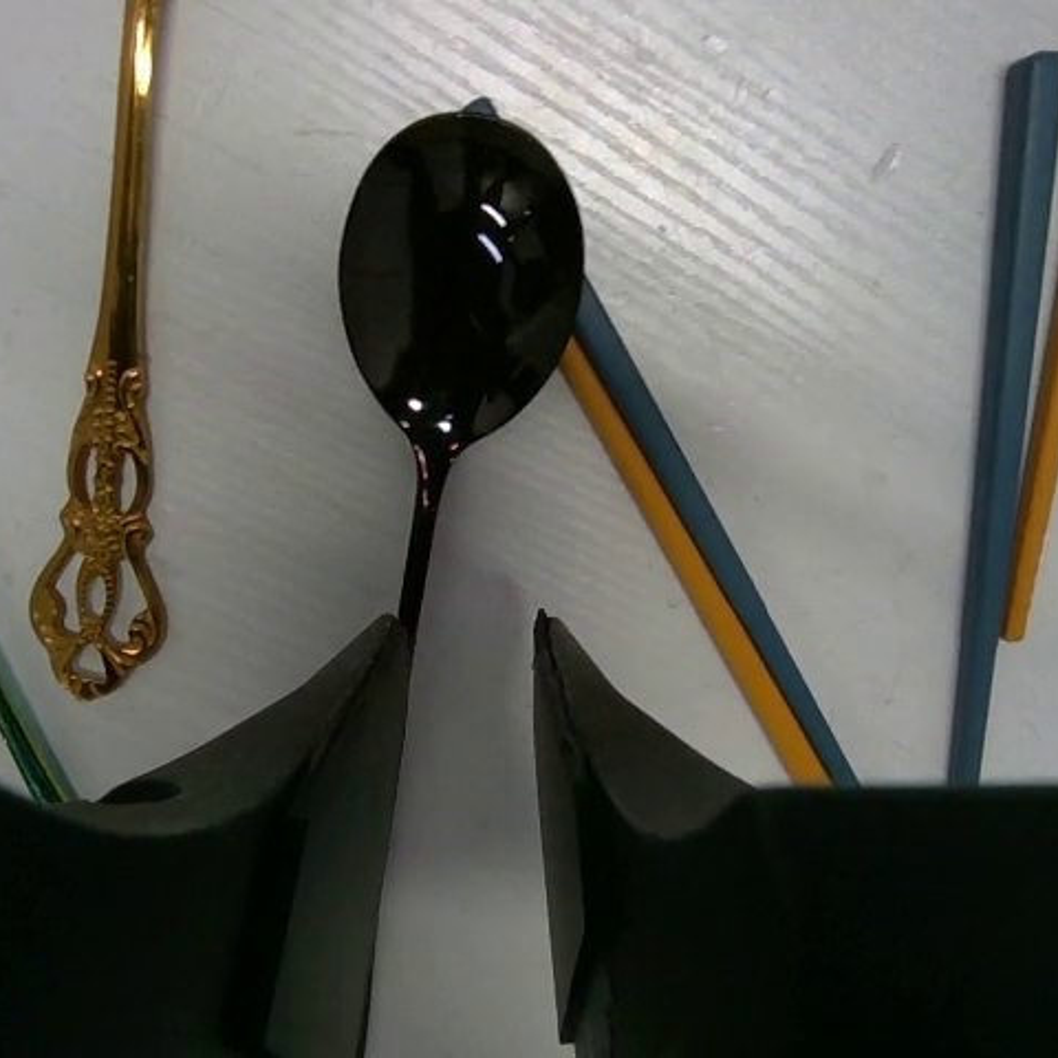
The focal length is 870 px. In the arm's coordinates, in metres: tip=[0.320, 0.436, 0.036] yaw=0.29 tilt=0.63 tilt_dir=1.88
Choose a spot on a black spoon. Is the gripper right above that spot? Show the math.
Black spoon: pixel (463, 236)
Going straight down, the gripper lands at: (473, 606)
Gap right in the image ≈ 0.000 m
Gap up in the image ≈ 0.065 m
Image right, in the arm's axes = (cos(yaw), sin(yaw)) = (cos(0.29), sin(0.29)) = (0.958, 0.286)
Image up, in the arm's axes = (-sin(yaw), cos(yaw)) = (-0.286, 0.958)
Move = gap right * image right + gap up * image up = 0.000 * (0.958, 0.286) + 0.065 * (-0.286, 0.958) = (-0.019, 0.062) m
New position = tip + move = (0.320, 0.436) + (-0.019, 0.062) = (0.301, 0.498) m
Length of the move = sqrt((-0.019)^2 + 0.062^2) = 0.065 m
Lined up (within 0.02 m)? 0.065 >= 0.02, so no
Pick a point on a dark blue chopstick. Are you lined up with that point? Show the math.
Dark blue chopstick: pixel (1037, 78)
Going straight down, the gripper lands at: (473, 606)
Gap right in the image ≈ 0.090 m
Gap up in the image ≈ 0.092 m
Image right, in the arm's axes = (cos(yaw), sin(yaw)) = (cos(0.29), sin(0.29)) = (0.958, 0.286)
Image up, in the arm's axes = (-sin(yaw), cos(yaw)) = (-0.286, 0.958)
Move = gap right * image right + gap up * image up = 0.090 * (0.958, 0.286) + 0.092 * (-0.286, 0.958) = (0.060, 0.114) m
New position = tip + move = (0.320, 0.436) + (0.060, 0.114) = (0.380, 0.550) m
Length of the move = sqrt(0.060^2 + 0.114^2) = 0.129 m
Lined up (within 0.02 m)? 0.129 >= 0.02, so no
